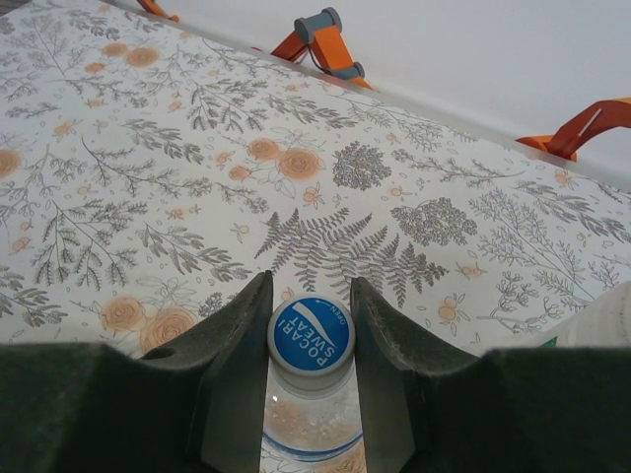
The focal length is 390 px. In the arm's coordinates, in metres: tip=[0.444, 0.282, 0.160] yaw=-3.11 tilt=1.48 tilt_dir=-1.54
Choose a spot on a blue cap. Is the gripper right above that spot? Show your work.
Blue cap: pixel (312, 335)
Where the gripper would land: (313, 382)
Offset right in the image ≈ 0.000 m
Offset up in the image ≈ -0.025 m, after correcting for the viewing angle (in raw pixels, the point is above the landing spot)
Image right, in the arm's axes = (cos(yaw), sin(yaw)) = (cos(-3.11), sin(-3.11)) = (-1.000, -0.032)
Image up, in the arm's axes = (-sin(yaw), cos(yaw)) = (0.032, -1.000)
Move = offset right × image right + offset up × image up = 0.000 × (-1.000, -0.032) + (-0.025) × (0.032, -1.000) = (-0.001, 0.025) m
Target = tip + move = (0.444, 0.282) + (-0.001, 0.025) = (0.443, 0.307) m
Length of the move = √((-0.001)² + 0.025²) = 0.025 m
Lined up (within 0.02 m)? 0.025 ≥ 0.02, so no
